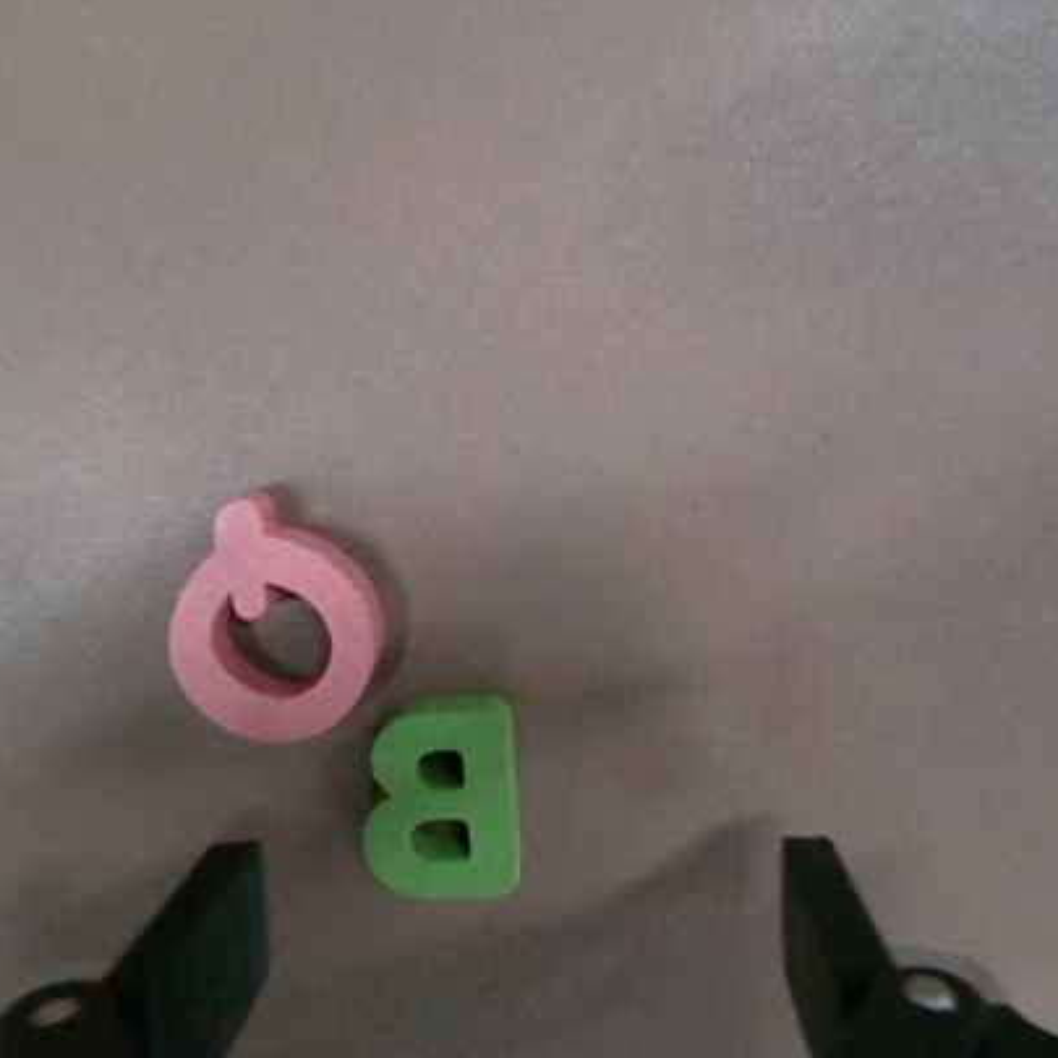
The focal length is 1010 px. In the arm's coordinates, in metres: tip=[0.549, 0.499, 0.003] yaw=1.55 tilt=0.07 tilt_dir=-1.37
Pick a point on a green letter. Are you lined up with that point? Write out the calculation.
Green letter: at (440, 837)
Where the gripper would land: (522, 868)
Gap right in the image ≈ -0.013 m
Gap up in the image ≈ 0.006 m
Image right, in the arm's axes = (cos(yaw), sin(yaw)) = (cos(1.55), sin(1.55)) = (0.021, 1.000)
Image up, in the arm's axes = (-sin(yaw), cos(yaw)) = (-1.000, 0.021)
Move = gap right × image right + gap up × image up = -0.013 × (0.021, 1.000) + 0.006 × (-1.000, 0.021) = (-0.006, -0.013) m
Target = tip + move = (0.549, 0.499) + (-0.006, -0.013) = (0.543, 0.486) m
Distance to move = √((-0.006)² + (-0.013)²) = 0.014 m
Lined up (within 0.02 m)? 0.014 < 0.02, so yes
